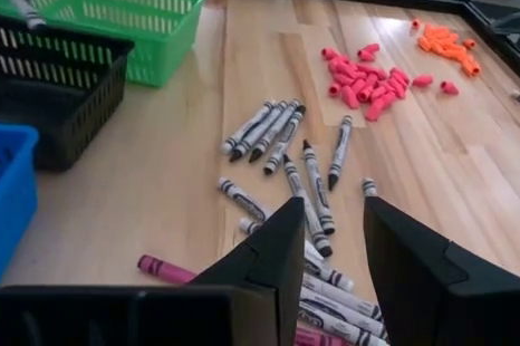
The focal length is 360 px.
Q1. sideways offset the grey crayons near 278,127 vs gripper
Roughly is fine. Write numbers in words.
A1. three centimetres to the left

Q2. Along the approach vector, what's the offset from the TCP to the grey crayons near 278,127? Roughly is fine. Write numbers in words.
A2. twenty centimetres

